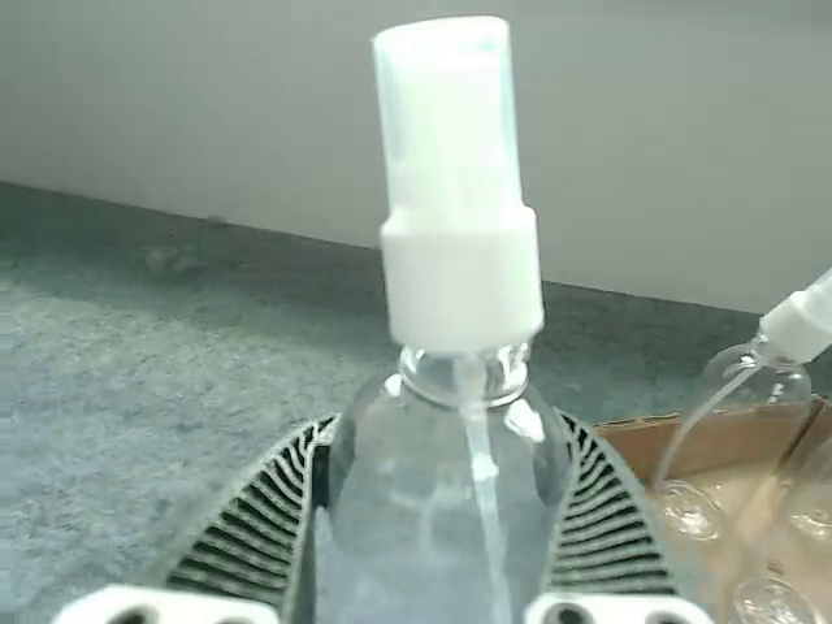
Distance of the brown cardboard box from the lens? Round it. 12 inches
